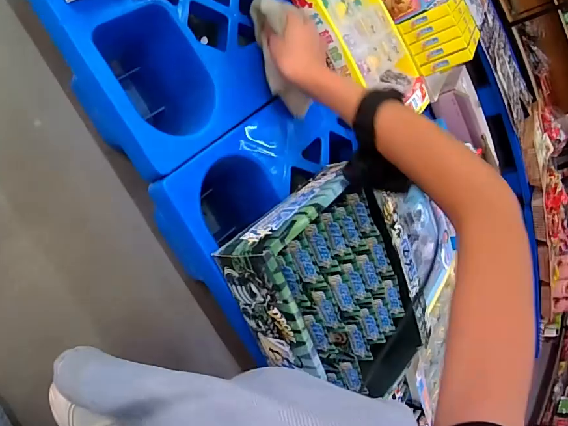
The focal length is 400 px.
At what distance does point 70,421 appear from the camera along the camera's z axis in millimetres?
355

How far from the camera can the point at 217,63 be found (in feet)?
1.381

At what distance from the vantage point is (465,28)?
679 millimetres

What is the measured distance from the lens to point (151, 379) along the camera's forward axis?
204mm

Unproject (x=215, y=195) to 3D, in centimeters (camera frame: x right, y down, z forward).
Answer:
(-8.9, -2.3, 51.4)

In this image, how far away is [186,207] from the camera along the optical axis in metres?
0.378

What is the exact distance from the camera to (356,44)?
58.5cm

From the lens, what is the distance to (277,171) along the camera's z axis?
18.16 inches

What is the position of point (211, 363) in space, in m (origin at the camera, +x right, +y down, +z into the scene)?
(-0.089, 0.211, 0.527)

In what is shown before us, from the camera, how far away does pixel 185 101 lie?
0.447 metres

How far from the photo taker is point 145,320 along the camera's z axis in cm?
47.0

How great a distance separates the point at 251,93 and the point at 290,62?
0.067m

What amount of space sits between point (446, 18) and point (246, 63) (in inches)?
17.20

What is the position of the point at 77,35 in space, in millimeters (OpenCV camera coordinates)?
(-183, -167, 308)
